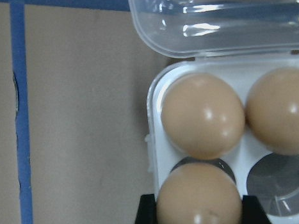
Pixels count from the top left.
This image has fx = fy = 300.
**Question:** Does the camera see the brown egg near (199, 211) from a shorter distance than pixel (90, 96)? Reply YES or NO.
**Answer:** YES.

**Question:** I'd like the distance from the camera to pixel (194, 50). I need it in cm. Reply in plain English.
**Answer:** Along the camera's viewing axis, pixel (194, 50) is 16.7 cm out.

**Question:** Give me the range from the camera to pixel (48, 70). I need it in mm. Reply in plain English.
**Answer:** From the viewpoint of this photo, pixel (48, 70) is 204 mm away.

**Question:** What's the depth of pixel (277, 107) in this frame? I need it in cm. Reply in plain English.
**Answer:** The depth of pixel (277, 107) is 12.9 cm.

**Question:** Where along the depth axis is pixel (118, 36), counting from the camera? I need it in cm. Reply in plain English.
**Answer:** Looking through the camera, pixel (118, 36) is about 19.1 cm away.

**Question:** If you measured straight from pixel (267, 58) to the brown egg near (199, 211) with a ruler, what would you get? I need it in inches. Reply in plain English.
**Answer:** The direct distance between pixel (267, 58) and the brown egg near (199, 211) works out to 3.3 in.

